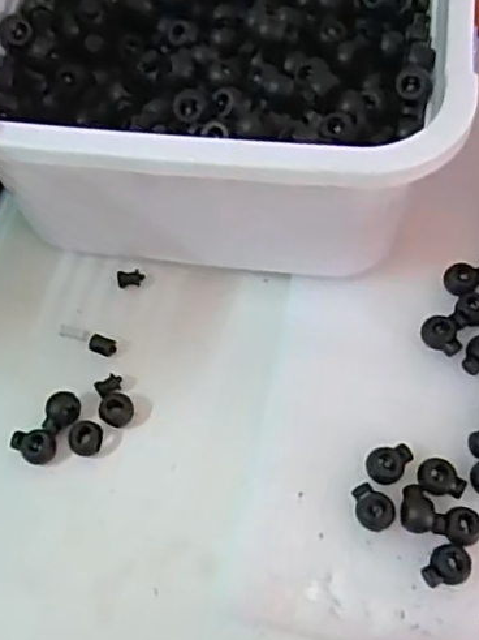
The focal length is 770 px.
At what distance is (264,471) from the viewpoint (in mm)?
380

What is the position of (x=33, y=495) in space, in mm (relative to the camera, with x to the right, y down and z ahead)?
(-104, 88, 380)

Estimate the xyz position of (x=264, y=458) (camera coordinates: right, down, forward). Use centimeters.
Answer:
(1.3, 6.9, 38.3)

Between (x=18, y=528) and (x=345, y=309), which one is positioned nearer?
(x=18, y=528)

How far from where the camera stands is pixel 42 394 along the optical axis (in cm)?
39.9

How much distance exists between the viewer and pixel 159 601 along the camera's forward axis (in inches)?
14.10

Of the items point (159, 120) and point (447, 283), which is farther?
point (447, 283)

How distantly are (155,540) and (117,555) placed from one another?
0.065 ft

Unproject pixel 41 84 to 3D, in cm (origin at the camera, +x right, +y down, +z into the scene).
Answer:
(-10.3, -12.2, 39.9)

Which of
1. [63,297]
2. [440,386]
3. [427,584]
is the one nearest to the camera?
[427,584]

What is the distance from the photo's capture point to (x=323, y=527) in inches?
14.28

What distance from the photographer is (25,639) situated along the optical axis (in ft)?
1.156

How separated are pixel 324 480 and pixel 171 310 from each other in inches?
5.12

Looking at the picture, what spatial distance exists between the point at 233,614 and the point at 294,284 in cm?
17.9

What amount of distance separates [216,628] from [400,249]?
221 millimetres

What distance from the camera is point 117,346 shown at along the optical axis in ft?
1.369

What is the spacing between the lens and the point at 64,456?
0.387 meters

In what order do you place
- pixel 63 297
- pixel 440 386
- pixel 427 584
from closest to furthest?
pixel 427 584 → pixel 440 386 → pixel 63 297

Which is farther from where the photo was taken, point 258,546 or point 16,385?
point 16,385

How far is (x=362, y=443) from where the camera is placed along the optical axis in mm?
377

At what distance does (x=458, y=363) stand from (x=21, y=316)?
23.6cm

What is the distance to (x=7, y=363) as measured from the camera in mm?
408

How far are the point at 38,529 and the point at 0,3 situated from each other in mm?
275
